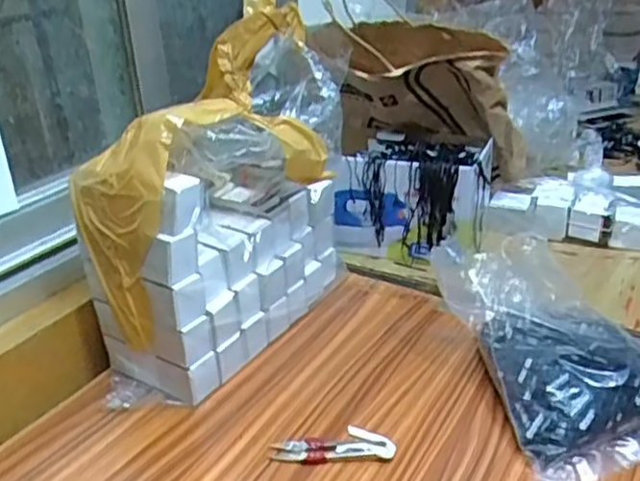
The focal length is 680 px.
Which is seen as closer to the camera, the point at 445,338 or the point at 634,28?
the point at 445,338

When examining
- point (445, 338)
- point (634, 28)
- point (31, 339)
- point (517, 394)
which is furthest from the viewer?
point (634, 28)

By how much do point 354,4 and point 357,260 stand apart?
41.0 cm

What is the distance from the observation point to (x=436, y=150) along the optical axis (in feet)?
2.721

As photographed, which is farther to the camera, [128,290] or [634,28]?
[634,28]

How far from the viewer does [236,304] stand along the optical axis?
0.686m

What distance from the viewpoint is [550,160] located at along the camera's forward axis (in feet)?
3.578

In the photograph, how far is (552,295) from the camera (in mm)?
693

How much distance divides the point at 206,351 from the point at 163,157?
195 millimetres

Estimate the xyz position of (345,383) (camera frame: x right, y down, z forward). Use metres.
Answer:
(0.025, 0.142, 0.680)

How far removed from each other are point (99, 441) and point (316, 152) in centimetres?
34.6

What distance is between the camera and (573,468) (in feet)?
1.841

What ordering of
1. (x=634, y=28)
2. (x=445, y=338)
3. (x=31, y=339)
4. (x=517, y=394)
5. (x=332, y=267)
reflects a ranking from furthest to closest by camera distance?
1. (x=634, y=28)
2. (x=332, y=267)
3. (x=445, y=338)
4. (x=31, y=339)
5. (x=517, y=394)

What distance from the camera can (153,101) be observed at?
84.7 cm

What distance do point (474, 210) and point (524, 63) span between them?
257mm

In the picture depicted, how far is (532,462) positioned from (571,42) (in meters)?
1.078

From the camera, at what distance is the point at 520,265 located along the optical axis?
76.0 cm

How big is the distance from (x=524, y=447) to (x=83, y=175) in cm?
46.2

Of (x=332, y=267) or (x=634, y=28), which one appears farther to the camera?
(x=634, y=28)

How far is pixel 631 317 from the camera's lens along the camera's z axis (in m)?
0.734

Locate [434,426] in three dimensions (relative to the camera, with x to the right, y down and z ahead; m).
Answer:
(0.105, 0.171, 0.625)

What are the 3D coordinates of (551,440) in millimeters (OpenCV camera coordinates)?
(193, 166, 568)

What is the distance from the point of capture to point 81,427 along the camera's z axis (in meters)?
0.646
